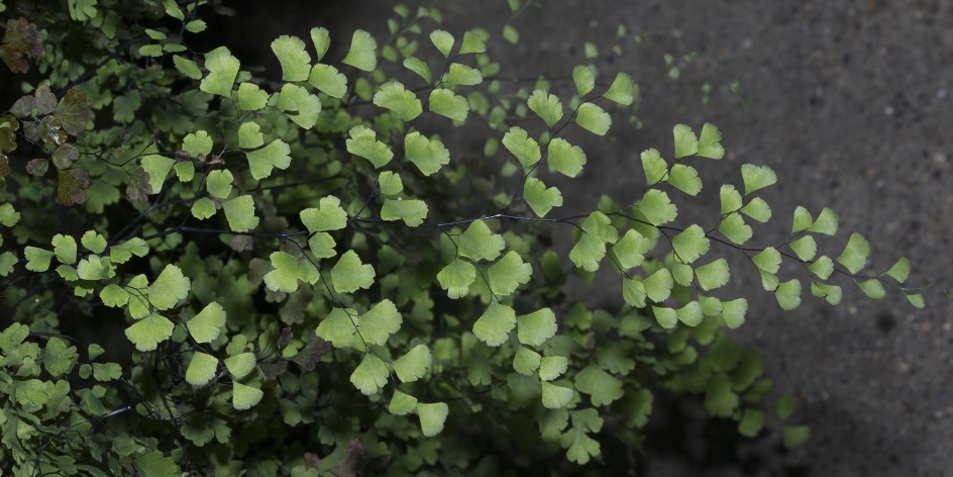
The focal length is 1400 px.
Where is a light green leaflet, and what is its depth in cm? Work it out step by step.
Position in the image: (593, 242)
Opposite edges: (581, 268), (605, 214)
Apparent size = √((605 - 581)² + (268 - 214)²) = 59 px
True size ≈ 1.5 cm
Distance from the camera = focal length × true size / apparent size = 1400 × 1.5 / 59 = 35.6 cm
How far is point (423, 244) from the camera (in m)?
0.455
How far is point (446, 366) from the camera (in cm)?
45.3
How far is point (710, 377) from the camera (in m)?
0.471
